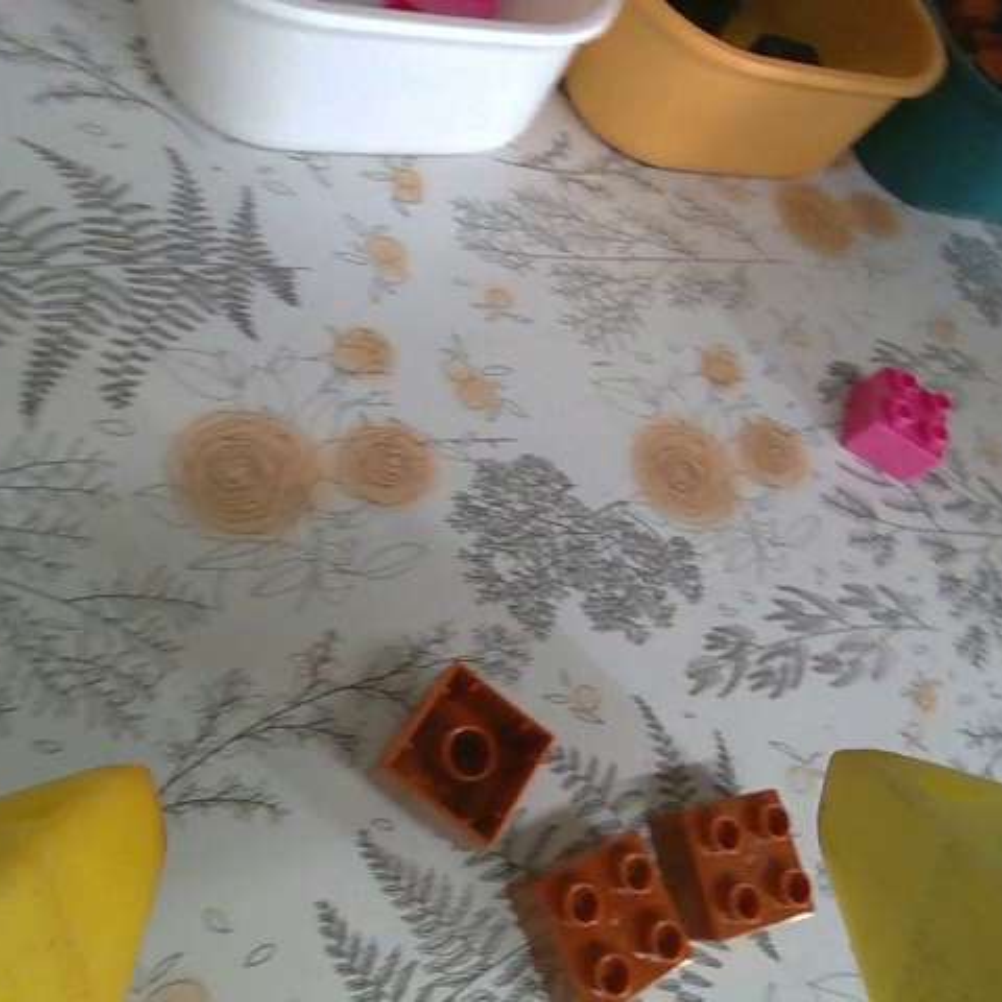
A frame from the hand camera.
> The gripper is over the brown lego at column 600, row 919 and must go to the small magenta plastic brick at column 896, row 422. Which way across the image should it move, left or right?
right
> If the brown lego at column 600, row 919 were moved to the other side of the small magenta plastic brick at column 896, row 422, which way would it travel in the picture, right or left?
right
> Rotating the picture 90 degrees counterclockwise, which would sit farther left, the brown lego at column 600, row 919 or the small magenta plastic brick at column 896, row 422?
the small magenta plastic brick
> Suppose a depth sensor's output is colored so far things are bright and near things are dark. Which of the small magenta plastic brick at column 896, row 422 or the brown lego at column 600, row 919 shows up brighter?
the small magenta plastic brick
